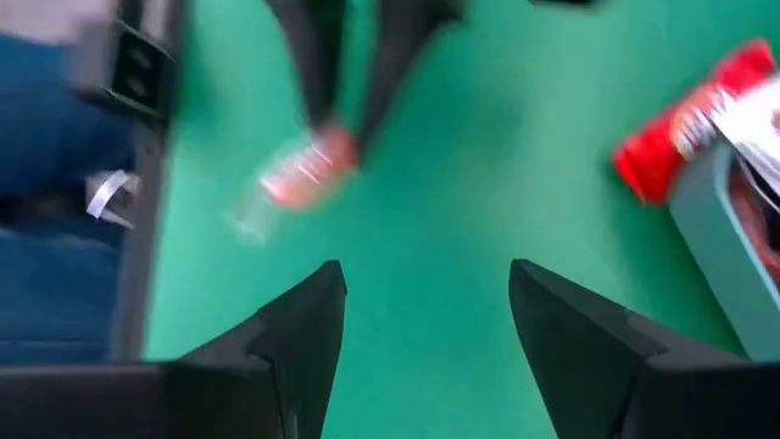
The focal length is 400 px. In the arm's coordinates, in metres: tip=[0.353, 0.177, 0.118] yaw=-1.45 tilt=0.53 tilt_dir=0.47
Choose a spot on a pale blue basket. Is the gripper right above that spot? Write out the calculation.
Pale blue basket: pixel (740, 282)
Spot straight below the gripper: (448, 279)
Error right in the picture ≈ 0.123 m
Error up in the picture ≈ 0.000 m
Picture right, in the arm's axes = (cos(yaw), sin(yaw)) = (cos(-1.45), sin(-1.45)) = (0.121, -0.993)
Picture up, in the arm's axes = (-sin(yaw), cos(yaw)) = (0.993, 0.121)
Move = error right × picture right + error up × picture up = 0.123 × (0.121, -0.993) + 0.000 × (0.993, 0.121) = (0.015, -0.122) m
Target = tip + move = (0.353, 0.177) + (0.015, -0.122) = (0.368, 0.055) m
Distance to move = √(0.015² + (-0.122)²) = 0.123 m
Lined up (within 0.02 m)? 0.123 ≥ 0.02, so no
